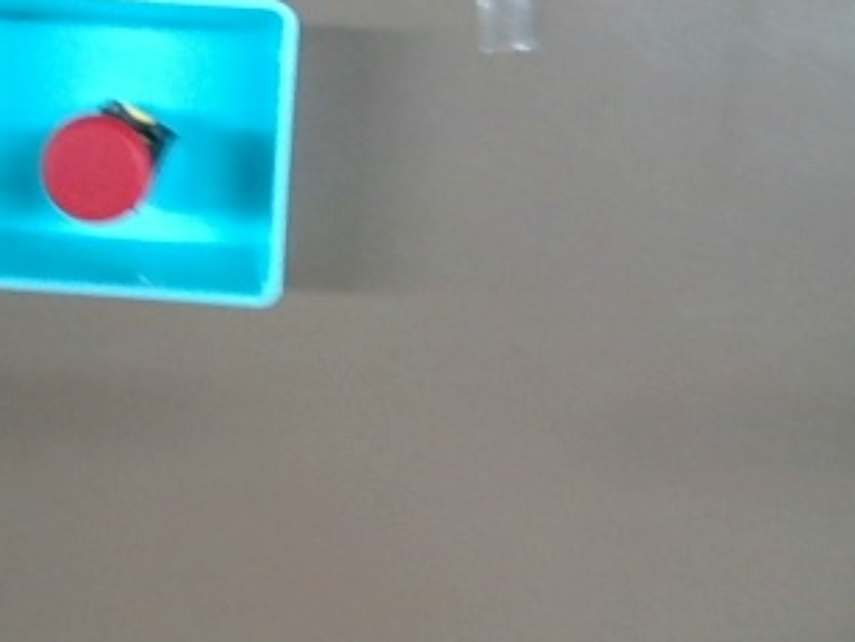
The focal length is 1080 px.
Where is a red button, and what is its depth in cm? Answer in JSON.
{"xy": [95, 165], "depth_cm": 37.7}
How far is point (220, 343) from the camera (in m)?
0.472
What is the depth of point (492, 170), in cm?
45.4
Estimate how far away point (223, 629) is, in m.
0.502
